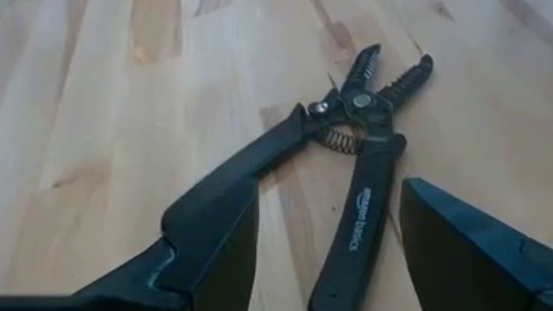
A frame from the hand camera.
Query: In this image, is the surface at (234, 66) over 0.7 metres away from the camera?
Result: no
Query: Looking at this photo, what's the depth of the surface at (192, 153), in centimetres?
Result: approx. 25.9 centimetres
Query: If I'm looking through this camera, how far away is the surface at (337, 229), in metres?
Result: approx. 0.197 metres
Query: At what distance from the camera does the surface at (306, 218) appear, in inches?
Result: approx. 8.4 inches
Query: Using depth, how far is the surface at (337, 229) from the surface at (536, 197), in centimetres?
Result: approx. 8.4 centimetres
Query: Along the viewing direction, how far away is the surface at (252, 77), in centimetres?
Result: approx. 29.2 centimetres
